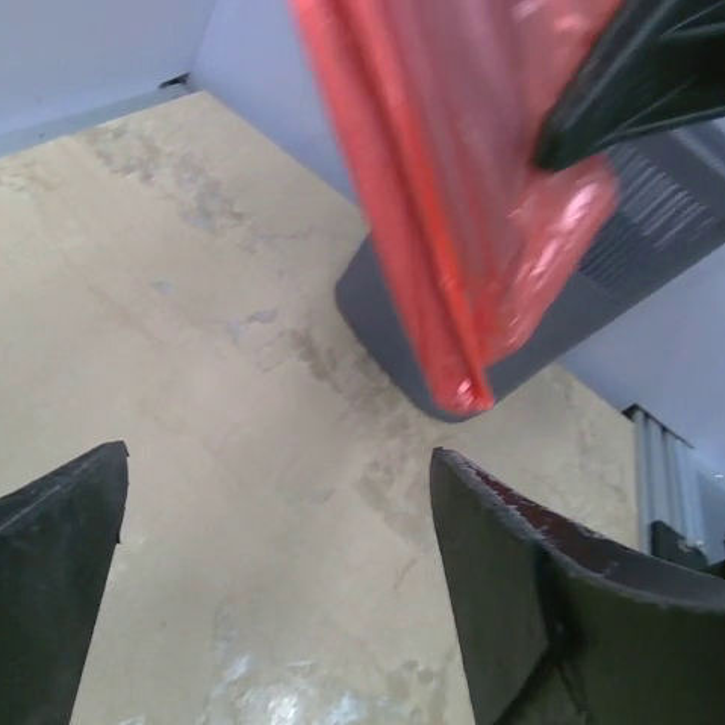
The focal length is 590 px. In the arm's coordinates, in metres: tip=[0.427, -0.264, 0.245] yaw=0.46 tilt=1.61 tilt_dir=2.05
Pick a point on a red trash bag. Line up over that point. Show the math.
Red trash bag: at (442, 88)
Spot straight below the gripper: (98, 699)
Gap right in the image: about -0.001 m
Gap up in the image: about 0.038 m
Image right, in the arm's axes = (cos(yaw), sin(yaw)) = (cos(0.46), sin(0.46)) = (0.896, 0.444)
Image up, in the arm's axes = (-sin(yaw), cos(yaw)) = (-0.444, 0.896)
Move = gap right * image right + gap up * image up = -0.001 * (0.896, 0.444) + 0.038 * (-0.444, 0.896) = (-0.018, 0.034) m
New position = tip + move = (0.427, -0.264) + (-0.018, 0.034) = (0.409, -0.230) m
Length of the move = sqrt((-0.018)^2 + 0.034^2) = 0.038 m
Already lined up (within 0.02 m)? 0.038 >= 0.02, so no
